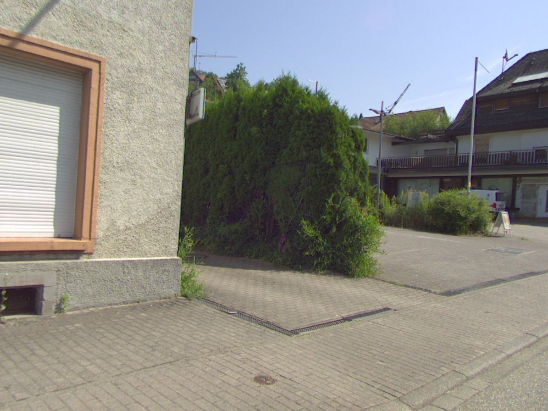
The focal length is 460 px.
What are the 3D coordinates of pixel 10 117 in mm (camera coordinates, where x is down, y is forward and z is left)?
(-925, 4675, 2874)

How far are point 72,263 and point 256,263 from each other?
4.60m

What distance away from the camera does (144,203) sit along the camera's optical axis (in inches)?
227

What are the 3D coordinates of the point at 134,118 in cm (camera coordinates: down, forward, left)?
(-106, 557, 176)

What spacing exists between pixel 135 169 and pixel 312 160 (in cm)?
434

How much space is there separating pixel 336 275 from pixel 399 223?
13.3 meters

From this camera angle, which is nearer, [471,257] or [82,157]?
[82,157]

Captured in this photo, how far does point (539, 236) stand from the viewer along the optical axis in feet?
62.6

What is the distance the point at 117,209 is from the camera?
5459 mm

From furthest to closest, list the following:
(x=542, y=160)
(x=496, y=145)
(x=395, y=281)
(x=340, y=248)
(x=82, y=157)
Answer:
(x=496, y=145) > (x=542, y=160) > (x=340, y=248) > (x=395, y=281) > (x=82, y=157)

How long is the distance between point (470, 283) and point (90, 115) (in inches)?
276

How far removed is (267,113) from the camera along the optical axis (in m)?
9.86

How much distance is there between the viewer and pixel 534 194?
106 ft

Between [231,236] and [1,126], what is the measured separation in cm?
601

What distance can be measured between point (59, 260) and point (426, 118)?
50.1m

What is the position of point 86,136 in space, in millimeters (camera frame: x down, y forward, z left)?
(-776, 5141, 2202)

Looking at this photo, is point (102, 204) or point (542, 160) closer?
point (102, 204)

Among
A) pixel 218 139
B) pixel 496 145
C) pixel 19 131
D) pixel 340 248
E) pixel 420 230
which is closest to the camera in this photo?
pixel 19 131

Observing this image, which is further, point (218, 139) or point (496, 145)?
point (496, 145)

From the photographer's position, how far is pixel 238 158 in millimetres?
10564

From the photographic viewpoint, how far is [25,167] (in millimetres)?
4809

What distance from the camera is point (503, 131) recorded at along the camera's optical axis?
3406 centimetres

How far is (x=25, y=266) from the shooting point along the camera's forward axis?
4.60 m
